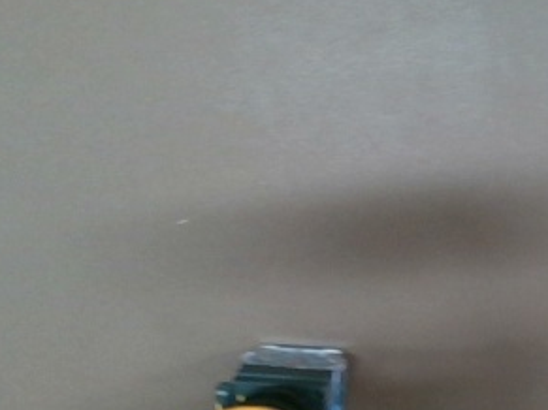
If I'm looking through this camera, how far away is point x=113, y=333?
Answer: approx. 11.3 inches
what depth is point x=396, y=271 at
Answer: approx. 10.4 inches
Distance, point x=176, y=185 to point x=422, y=8?
Answer: approx. 4.3 inches
Is point x=422, y=8 more distant from the camera than 23 inches? Return a boolean.
Answer: false
What's the camera depth reading for point x=176, y=185?
Answer: approx. 10.9 inches
How far from the camera would you say point x=403, y=277 is?
Answer: approx. 10.4 inches
Depth reading at point x=166, y=271?
Answer: approx. 11.1 inches
Estimate depth: point x=0, y=134.
Answer: approx. 11.4 inches
